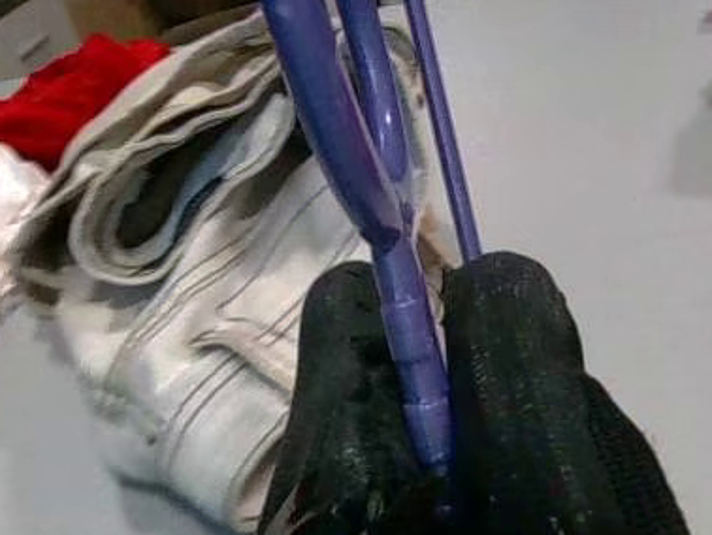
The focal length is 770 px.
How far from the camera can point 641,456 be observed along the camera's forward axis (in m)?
0.06

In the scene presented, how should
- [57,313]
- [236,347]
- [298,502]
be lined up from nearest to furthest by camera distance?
[298,502] → [236,347] → [57,313]

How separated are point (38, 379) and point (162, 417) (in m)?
0.10

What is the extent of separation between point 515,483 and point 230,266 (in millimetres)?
212

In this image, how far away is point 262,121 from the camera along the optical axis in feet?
0.97

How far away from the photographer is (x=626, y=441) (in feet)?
0.21

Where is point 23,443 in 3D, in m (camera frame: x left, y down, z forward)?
(0.113, 0.060, 0.267)

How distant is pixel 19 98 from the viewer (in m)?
0.48

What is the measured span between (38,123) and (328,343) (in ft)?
1.43

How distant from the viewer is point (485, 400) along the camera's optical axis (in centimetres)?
6.7

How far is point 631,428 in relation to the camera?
0.221 ft

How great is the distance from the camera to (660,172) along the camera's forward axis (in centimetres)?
36.4

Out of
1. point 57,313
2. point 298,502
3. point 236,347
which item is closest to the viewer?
point 298,502

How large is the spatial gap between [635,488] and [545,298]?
2.4 centimetres

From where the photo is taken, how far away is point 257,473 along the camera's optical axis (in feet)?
0.71

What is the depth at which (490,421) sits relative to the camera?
65 millimetres

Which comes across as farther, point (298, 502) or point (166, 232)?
point (166, 232)

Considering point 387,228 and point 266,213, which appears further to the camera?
point 266,213

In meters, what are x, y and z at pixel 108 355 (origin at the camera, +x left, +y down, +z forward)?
(0.086, 0.030, 0.271)

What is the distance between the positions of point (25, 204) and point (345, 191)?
15.36 inches

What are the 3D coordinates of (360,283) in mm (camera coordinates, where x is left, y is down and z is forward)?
(-1, 2, 89)

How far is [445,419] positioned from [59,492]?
209 mm

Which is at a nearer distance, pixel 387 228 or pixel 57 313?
pixel 387 228
